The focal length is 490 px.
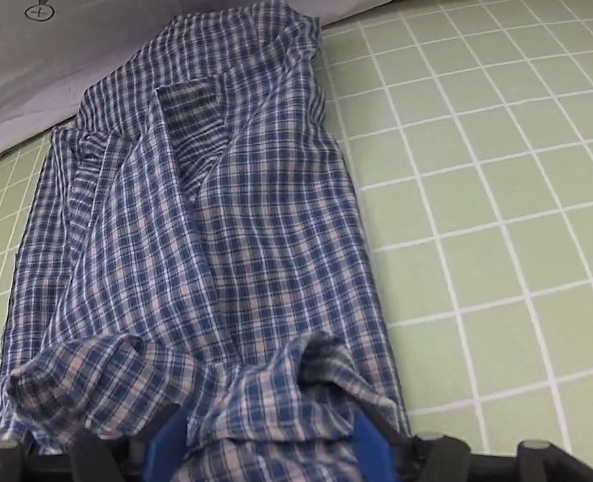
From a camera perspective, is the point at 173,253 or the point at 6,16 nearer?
the point at 173,253

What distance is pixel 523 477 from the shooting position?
2.87 inches

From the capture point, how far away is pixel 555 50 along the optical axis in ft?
1.088

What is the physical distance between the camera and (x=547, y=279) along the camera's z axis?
23.4cm

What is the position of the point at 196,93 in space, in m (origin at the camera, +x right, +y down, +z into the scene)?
(-0.074, -0.113, 0.350)

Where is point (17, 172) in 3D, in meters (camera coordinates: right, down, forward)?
(-0.299, -0.081, 0.460)

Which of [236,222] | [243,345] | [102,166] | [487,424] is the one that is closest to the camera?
[487,424]

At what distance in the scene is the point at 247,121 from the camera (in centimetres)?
32.9

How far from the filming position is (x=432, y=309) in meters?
0.244

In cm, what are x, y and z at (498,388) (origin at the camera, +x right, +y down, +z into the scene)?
(9.8, 6.9, 21.1)

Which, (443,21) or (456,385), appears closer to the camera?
(456,385)

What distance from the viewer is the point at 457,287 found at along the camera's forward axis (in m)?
0.247

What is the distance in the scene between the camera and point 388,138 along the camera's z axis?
32.1cm

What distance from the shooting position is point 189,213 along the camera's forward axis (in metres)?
0.284

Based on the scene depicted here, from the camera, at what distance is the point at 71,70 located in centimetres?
45.9

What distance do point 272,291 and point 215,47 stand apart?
0.713 ft

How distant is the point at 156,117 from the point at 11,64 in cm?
23.8

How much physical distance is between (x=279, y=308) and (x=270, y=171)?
0.298 ft

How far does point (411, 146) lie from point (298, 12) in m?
0.197

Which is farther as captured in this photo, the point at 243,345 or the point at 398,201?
the point at 398,201

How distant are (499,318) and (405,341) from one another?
5.1cm

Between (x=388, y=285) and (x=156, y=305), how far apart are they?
126 mm

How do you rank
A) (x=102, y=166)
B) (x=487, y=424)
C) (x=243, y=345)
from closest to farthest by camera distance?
(x=487, y=424)
(x=243, y=345)
(x=102, y=166)
